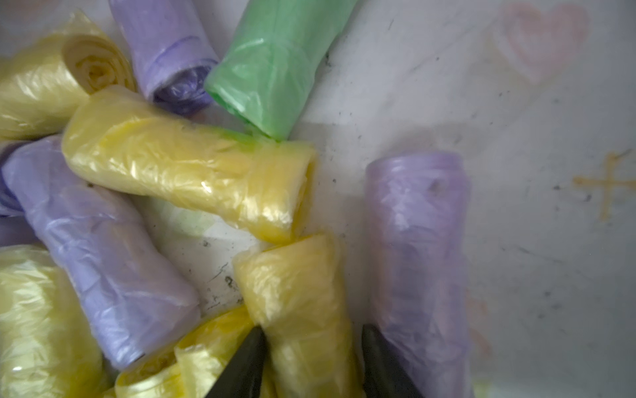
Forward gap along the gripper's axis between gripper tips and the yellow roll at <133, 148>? ~2.7cm
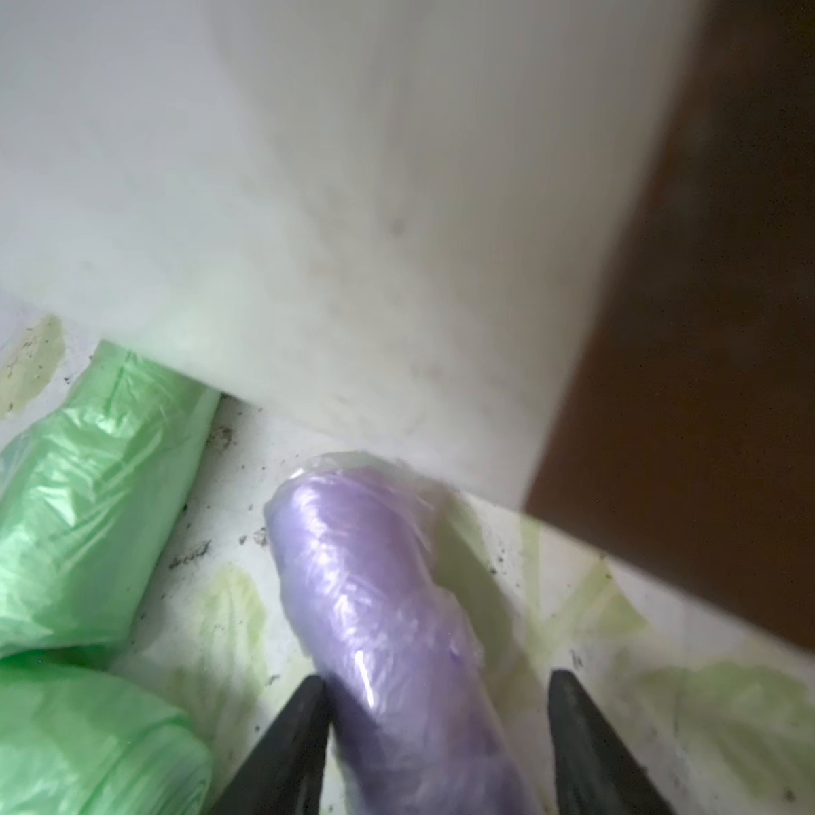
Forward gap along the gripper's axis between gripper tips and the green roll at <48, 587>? ~1.5cm
